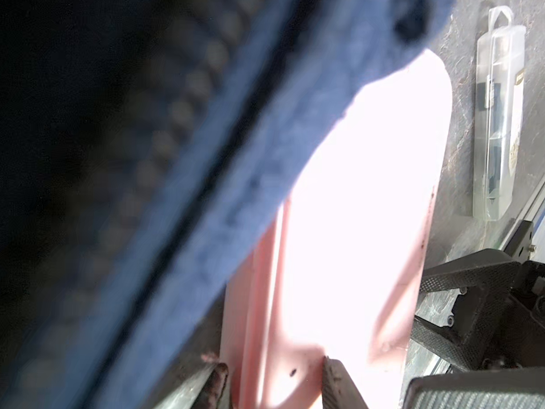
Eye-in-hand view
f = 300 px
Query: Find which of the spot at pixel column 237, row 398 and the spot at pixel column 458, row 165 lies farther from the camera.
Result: spot at pixel column 458, row 165
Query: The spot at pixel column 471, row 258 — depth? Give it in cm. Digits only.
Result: 15.7
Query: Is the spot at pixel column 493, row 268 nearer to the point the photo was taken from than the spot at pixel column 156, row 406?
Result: no
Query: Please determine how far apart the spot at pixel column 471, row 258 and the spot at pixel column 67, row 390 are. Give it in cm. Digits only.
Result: 17.9
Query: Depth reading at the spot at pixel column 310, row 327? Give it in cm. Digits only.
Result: 8.9
